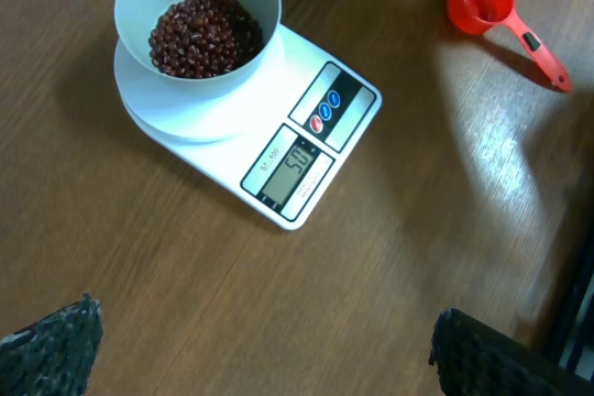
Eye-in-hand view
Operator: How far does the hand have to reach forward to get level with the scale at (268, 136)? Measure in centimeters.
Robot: 22.5 cm ahead.
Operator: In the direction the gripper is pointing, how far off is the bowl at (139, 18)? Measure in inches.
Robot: Close to 9.4 in.
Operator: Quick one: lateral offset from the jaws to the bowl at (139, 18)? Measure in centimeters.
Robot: From here, 10.4 cm left.
